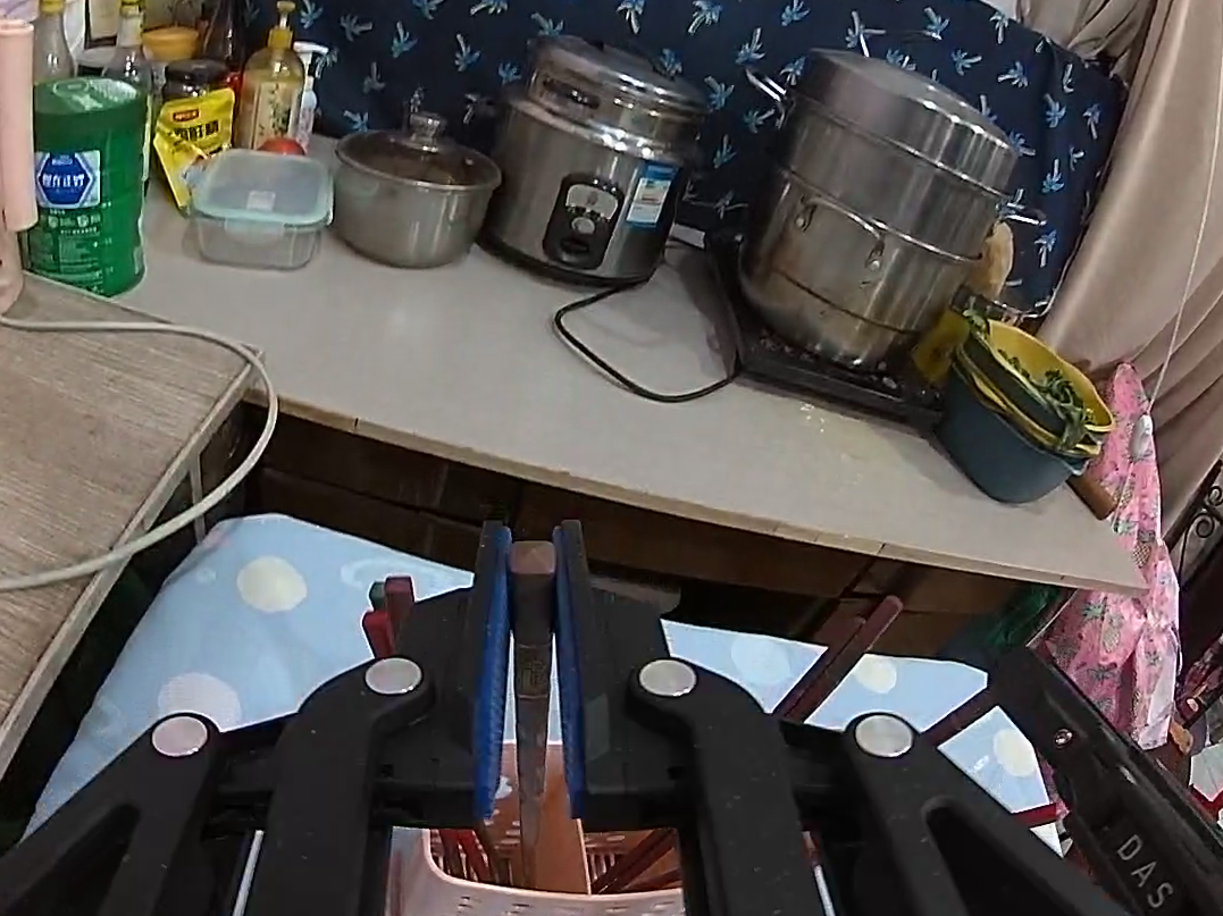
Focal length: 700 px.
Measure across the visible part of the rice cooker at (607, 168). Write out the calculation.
Actual size ~ 22.0 cm
Endpoints: (499, 132), (680, 193)
Size in pixels = sqrt((680 - 499)**2 + (193 - 132)**2) = 191 px
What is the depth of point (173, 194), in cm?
72.7
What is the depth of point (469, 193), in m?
0.719
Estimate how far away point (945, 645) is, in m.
0.835
